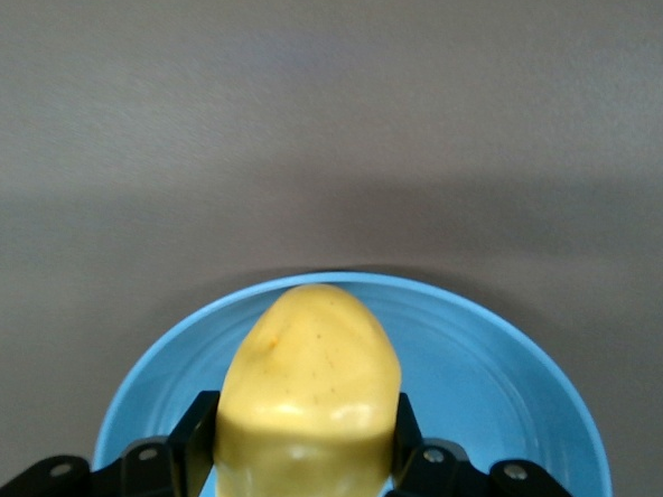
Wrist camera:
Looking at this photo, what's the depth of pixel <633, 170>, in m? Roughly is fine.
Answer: 0.16 m.
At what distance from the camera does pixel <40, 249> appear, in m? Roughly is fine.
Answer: 0.18 m.
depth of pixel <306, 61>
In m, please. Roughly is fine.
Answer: 0.16 m.
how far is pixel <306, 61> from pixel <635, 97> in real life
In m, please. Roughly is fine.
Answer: 0.12 m.
